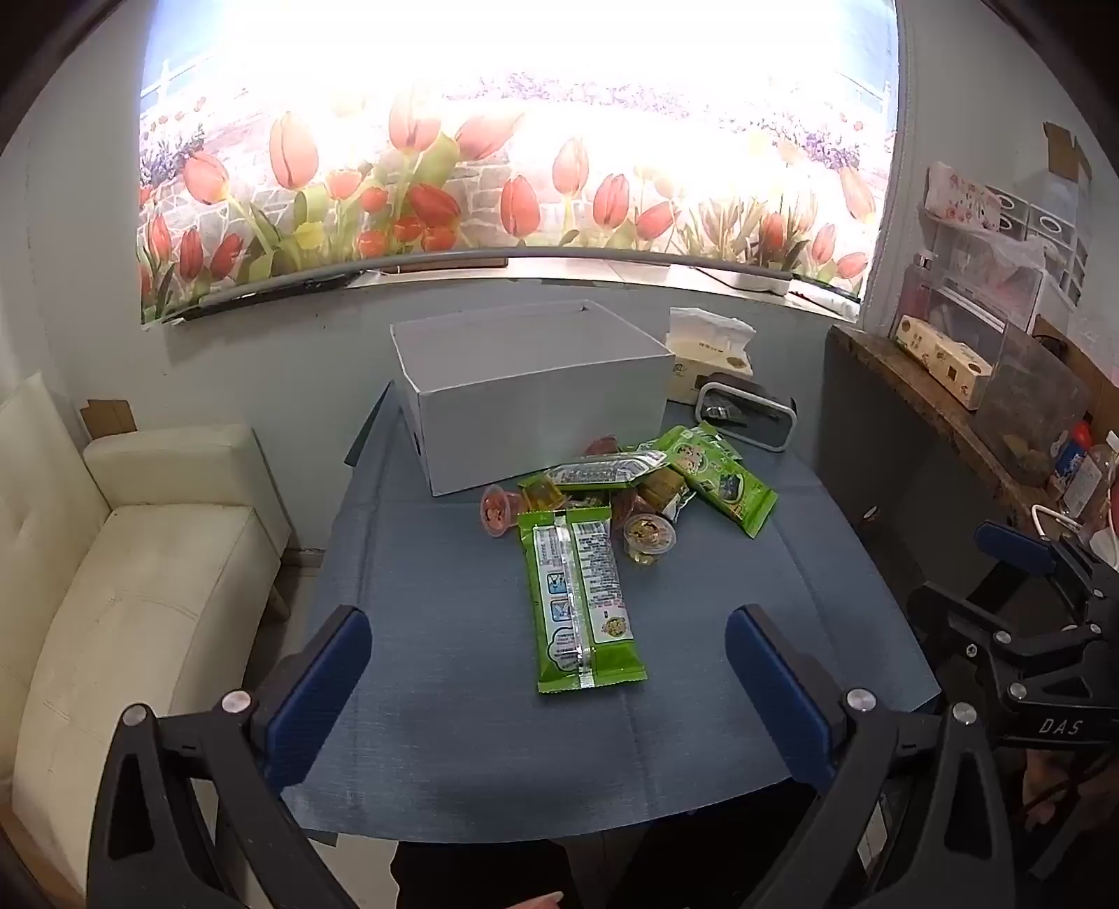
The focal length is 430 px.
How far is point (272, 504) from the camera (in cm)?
85.3
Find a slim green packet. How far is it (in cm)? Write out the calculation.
Pixel: (585, 639)
Edge pixels: (533, 603), (620, 592)
Span in the image = √((620 - 533)² + (603 - 592)²) = 88 px
True span ≈ 6.7 cm
Distance from the camera = focal length · true span / span in the image = 430 · 6.7 / 88 = 32.7 cm
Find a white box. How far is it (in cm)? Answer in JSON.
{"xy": [507, 392], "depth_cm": 39.1}
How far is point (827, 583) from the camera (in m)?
0.367
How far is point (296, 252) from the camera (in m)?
0.518
